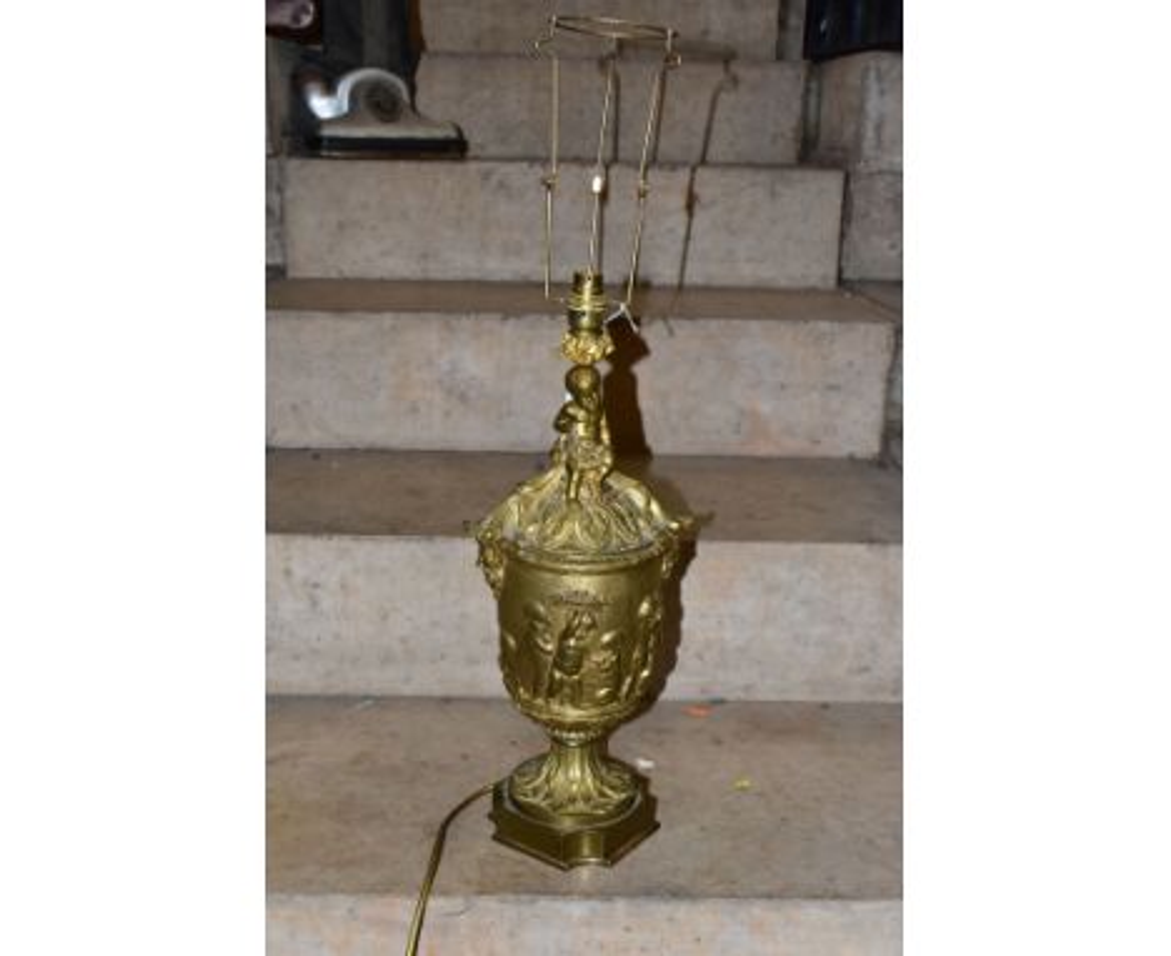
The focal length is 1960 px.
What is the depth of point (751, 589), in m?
2.15
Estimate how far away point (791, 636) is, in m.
2.17
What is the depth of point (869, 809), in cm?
196.5
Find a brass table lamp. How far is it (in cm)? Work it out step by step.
Pixel: (579, 551)
Opposite edges: (564, 867), (609, 18)
Size in pixels = sqrt((609 - 564)**2 + (867 - 18)**2) = 850 px
True size ~ 77.6 cm
Distance from the camera = focal length * true size / size in pixels = 1960 * 77.6 / 850 = 178.9 cm
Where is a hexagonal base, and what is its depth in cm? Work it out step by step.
Pixel: (574, 832)
Opposite edges: (496, 832), (656, 829)
Size in pixels = sqrt((656 - 496)**2 + (832 - 829)**2) = 160 px
True size ~ 15.3 cm
Distance from the camera = focal length * true size / size in pixels = 1960 * 15.3 / 160 = 187.4 cm
